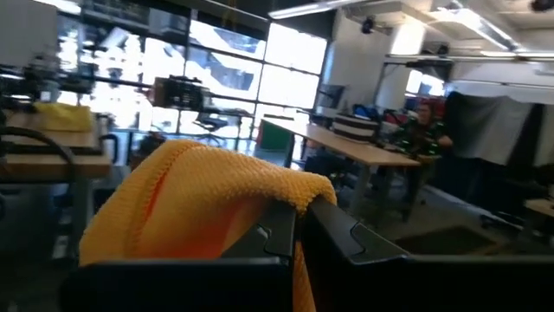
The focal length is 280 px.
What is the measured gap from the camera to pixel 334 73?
5288 millimetres

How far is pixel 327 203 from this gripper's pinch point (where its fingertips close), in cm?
2.0

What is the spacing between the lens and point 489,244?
10.517 feet

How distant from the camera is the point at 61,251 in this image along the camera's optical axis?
5.489 ft

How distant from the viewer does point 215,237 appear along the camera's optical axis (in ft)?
0.339

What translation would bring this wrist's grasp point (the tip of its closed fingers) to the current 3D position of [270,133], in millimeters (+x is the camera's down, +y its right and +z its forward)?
(-426, -84, 5171)

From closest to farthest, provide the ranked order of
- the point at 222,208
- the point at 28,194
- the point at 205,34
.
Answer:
the point at 222,208 < the point at 28,194 < the point at 205,34

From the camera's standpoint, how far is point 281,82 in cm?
523.7

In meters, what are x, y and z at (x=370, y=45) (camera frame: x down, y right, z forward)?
(-2.111, 1.831, 5.392)

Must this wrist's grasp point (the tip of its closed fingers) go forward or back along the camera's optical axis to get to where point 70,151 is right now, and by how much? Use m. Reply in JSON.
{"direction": "forward", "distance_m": 1.221}

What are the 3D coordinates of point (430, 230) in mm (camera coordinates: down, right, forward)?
(880, 1855, 3335)

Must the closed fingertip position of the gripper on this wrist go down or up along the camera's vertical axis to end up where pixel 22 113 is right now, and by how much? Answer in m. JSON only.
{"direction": "up", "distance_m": 0.263}

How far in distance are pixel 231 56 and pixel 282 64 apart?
3.112 feet

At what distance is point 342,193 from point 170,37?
343.1 centimetres

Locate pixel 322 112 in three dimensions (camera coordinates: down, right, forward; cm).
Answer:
(-69.7, 76.7, 453.4)

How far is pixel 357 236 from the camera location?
68 millimetres

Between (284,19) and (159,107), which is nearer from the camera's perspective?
(159,107)

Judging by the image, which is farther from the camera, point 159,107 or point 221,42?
point 221,42

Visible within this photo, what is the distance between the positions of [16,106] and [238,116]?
344.3 cm

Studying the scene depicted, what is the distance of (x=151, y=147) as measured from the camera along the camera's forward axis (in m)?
2.941

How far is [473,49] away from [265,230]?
20.292 ft

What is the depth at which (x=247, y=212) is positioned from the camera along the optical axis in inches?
3.83

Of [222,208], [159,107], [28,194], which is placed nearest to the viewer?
[222,208]

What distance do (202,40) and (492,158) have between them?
473.9cm

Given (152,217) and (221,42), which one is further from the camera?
(221,42)

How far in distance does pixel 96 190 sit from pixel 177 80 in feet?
8.516

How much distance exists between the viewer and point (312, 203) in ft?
0.295
